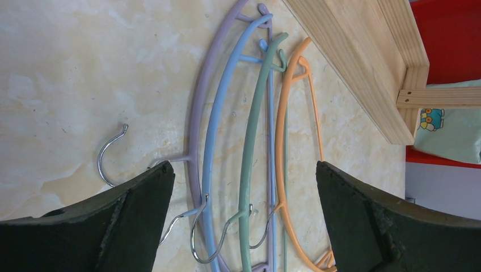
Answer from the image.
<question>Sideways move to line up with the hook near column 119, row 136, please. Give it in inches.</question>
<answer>Left 4.1 in.</answer>
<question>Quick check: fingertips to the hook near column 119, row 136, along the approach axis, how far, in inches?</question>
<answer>2.0 in.</answer>
